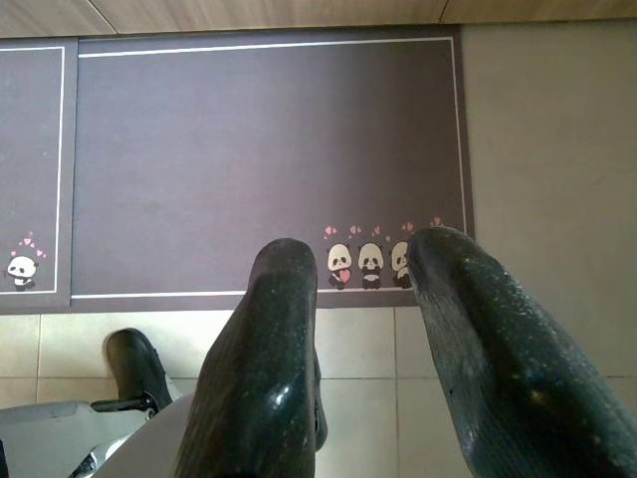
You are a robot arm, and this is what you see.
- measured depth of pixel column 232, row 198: 66 centimetres
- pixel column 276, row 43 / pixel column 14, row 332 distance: 64 centimetres
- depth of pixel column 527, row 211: 65 centimetres
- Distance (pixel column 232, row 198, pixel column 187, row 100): 19 centimetres
